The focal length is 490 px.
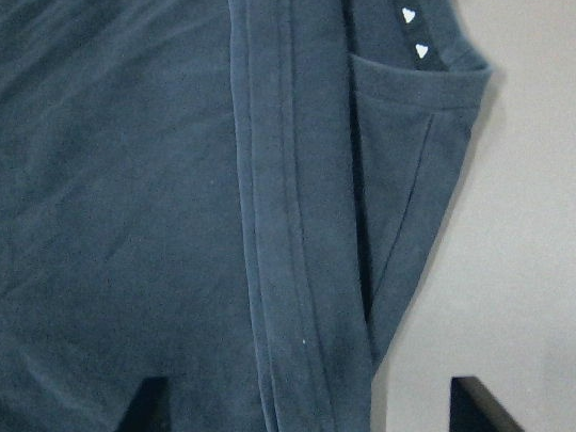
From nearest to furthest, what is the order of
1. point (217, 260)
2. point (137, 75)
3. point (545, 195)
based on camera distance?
point (545, 195) → point (217, 260) → point (137, 75)

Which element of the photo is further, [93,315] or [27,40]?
[27,40]

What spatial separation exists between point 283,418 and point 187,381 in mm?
47

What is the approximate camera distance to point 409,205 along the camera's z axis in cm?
21.8

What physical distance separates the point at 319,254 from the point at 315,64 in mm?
94

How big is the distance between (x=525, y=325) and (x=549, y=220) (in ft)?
0.147

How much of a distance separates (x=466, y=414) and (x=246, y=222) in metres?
0.130

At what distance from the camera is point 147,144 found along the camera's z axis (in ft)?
0.852

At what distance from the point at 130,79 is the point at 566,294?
236 mm

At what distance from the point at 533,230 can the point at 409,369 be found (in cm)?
7.8

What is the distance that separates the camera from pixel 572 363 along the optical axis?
0.197 m

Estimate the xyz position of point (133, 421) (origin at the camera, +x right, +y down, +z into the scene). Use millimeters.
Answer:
(-37, 50, 119)

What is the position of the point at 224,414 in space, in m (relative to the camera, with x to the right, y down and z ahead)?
(-0.028, 0.087, 0.218)

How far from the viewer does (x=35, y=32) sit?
28.8 cm

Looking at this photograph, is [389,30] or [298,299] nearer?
[298,299]

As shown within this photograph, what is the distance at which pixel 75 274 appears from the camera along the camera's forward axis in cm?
24.8

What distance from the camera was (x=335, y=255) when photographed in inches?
8.60

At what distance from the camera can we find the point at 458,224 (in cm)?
21.8

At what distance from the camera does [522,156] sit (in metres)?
0.216

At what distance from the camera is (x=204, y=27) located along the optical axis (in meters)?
0.267

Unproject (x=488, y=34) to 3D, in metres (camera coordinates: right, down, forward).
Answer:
(0.093, -0.085, 0.233)

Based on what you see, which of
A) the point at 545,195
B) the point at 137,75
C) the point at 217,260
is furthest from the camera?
the point at 137,75

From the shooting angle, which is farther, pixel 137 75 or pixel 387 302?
pixel 137 75
